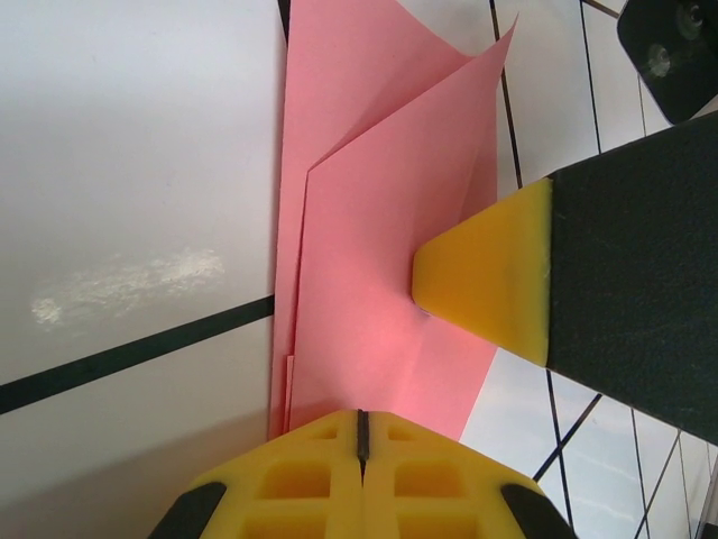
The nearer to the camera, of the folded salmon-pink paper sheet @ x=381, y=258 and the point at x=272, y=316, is the point at x=272, y=316.
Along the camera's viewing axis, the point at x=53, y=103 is 0.068 metres out.
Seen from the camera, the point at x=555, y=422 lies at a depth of 0.187 metres.
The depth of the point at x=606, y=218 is 0.078 metres.
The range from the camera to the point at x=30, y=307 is 0.065 metres.
